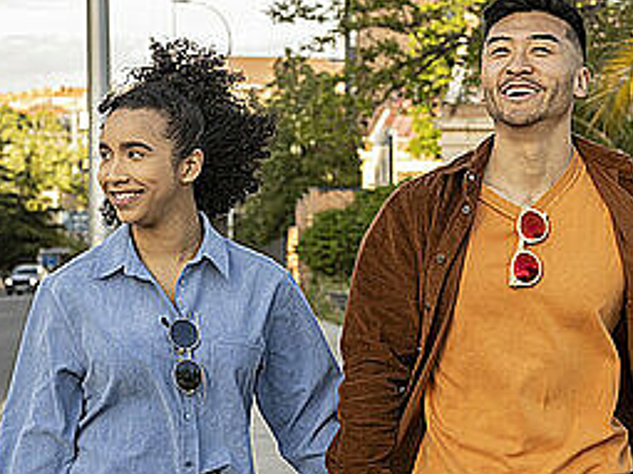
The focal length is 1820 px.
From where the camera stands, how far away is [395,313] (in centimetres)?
353

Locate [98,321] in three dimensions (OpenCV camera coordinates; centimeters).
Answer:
(-42, 16, 351)

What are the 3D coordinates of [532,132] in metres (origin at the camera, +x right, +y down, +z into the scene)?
(0.43, -0.21, 3.59)

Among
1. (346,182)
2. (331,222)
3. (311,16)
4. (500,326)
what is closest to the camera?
(500,326)

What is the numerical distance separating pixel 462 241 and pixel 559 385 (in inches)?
13.3

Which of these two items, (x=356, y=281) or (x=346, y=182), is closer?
(x=356, y=281)

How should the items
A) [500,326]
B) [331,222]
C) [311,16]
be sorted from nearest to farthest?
[500,326] → [311,16] → [331,222]

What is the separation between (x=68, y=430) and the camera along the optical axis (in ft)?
11.5

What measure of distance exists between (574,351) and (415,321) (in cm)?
32

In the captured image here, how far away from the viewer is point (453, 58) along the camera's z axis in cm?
2296

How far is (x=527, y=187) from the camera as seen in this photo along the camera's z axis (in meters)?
3.60

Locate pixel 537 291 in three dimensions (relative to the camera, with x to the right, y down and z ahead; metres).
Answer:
(0.42, 0.10, 3.43)

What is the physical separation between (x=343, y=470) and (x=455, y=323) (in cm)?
36

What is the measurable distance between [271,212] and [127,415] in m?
59.8

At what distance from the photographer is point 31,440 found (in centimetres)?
347

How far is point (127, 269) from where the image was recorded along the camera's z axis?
3581mm

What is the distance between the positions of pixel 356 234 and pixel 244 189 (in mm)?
34184

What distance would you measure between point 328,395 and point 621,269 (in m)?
0.73

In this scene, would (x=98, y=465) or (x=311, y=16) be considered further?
(x=311, y=16)

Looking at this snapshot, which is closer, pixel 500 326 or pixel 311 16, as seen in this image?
pixel 500 326

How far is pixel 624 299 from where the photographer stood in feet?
11.4

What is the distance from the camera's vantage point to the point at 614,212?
139 inches

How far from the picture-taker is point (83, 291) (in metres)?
3.55
